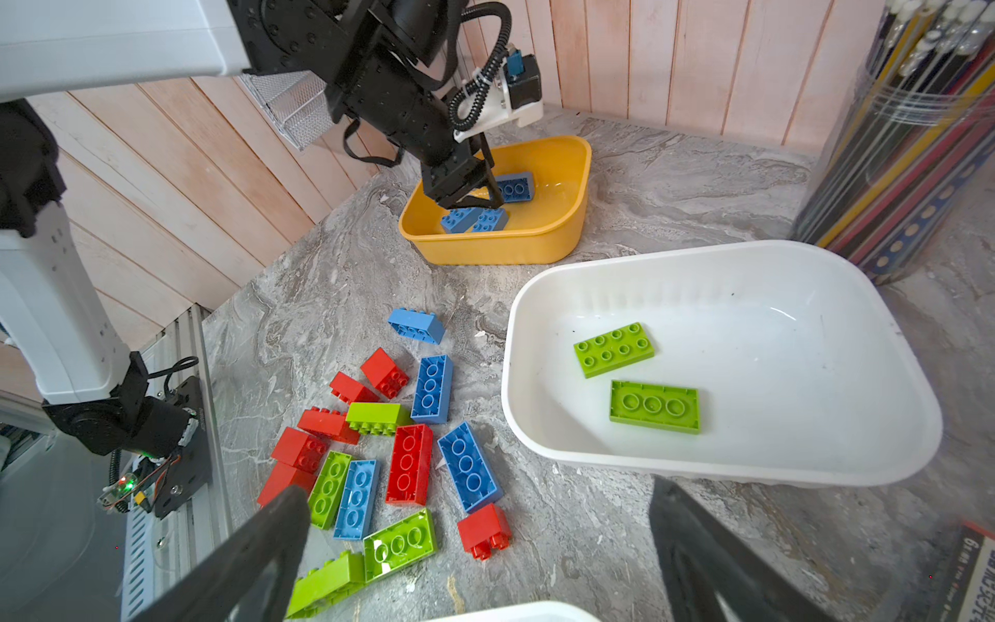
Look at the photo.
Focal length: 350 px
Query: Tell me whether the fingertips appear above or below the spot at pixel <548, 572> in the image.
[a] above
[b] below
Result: [a]
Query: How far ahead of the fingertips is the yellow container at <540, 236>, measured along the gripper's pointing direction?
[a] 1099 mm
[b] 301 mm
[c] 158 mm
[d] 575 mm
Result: [b]
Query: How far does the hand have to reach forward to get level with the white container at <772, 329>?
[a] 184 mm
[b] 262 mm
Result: [a]
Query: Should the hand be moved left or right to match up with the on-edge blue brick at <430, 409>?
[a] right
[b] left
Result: [b]
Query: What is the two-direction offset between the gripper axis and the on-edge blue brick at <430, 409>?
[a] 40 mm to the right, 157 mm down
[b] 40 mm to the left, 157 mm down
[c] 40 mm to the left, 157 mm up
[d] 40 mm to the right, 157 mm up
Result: [b]
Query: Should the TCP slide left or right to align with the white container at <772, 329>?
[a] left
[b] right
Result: [b]
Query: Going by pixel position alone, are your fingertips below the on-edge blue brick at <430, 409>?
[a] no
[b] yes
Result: [b]
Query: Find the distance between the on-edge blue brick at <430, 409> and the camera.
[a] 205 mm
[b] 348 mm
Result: [b]
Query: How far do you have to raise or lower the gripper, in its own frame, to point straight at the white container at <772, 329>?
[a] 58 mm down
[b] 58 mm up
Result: [a]
